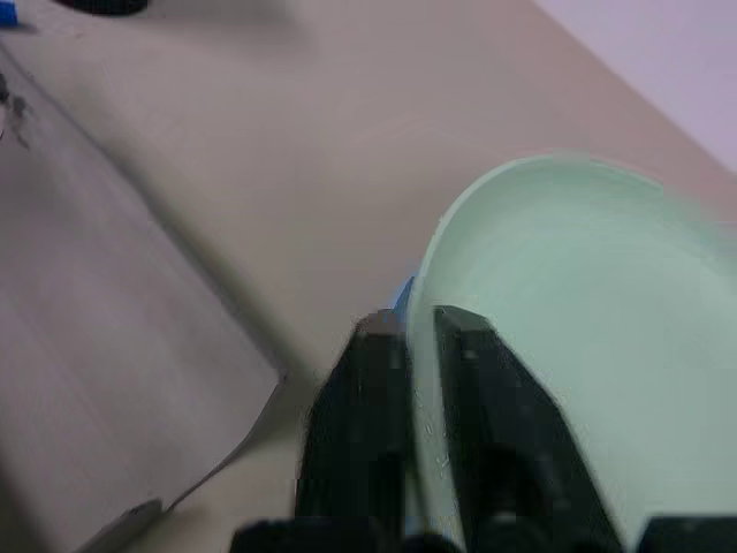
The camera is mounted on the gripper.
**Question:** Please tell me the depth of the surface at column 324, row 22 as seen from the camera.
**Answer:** 13.1 in

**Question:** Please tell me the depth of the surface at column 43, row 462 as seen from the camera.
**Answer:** 5.0 in

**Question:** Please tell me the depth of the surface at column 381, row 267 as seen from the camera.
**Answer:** 8.5 in

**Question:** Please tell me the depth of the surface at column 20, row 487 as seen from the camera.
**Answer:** 4.8 in

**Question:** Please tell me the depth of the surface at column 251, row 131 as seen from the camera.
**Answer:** 9.4 in

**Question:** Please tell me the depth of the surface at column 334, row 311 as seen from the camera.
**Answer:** 7.5 in

